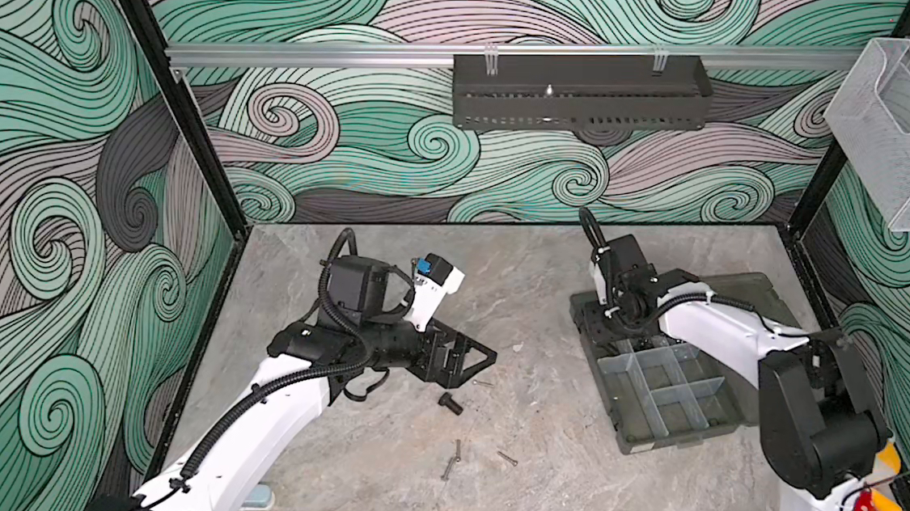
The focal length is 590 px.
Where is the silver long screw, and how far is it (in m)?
(459, 443), 0.932 m
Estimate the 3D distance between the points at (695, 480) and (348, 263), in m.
0.62
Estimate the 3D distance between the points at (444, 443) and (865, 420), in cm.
59.0
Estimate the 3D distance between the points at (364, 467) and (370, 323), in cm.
33.5
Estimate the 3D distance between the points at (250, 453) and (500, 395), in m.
0.55
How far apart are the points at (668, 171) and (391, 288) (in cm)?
60.1
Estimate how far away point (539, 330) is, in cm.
107.3
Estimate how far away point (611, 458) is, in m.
0.91
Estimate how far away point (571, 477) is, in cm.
89.8
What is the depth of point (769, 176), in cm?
119.3
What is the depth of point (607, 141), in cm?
113.1
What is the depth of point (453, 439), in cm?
93.5
